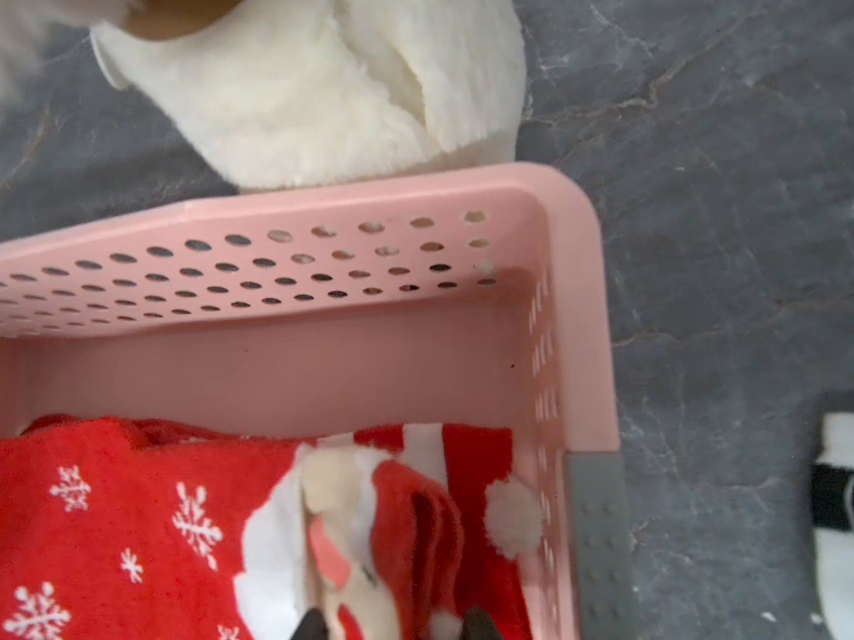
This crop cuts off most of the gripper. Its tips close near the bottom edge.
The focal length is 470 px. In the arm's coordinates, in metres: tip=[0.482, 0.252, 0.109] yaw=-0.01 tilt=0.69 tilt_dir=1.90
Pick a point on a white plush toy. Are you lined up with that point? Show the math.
White plush toy: at (358, 73)
Spot straight below the gripper: (404, 630)
Gap right in the picture ≈ -0.010 m
Gap up in the picture ≈ 0.116 m
Picture right, in the arm's axes = (cos(yaw), sin(yaw)) = (cos(-0.01), sin(-0.01)) = (1.000, -0.010)
Picture up, in the arm's axes = (-sin(yaw), cos(yaw)) = (0.010, 1.000)
Move = gap right * picture right + gap up * picture up = -0.010 * (1.000, -0.010) + 0.116 * (0.010, 1.000) = (-0.009, 0.116) m
Goal = tip + move = (0.482, 0.252) + (-0.009, 0.116) = (0.473, 0.368) m
Distance to move = sqrt((-0.009)^2 + 0.116^2) = 0.116 m
Lined up (within 0.02 m)? 0.116 >= 0.02, so no
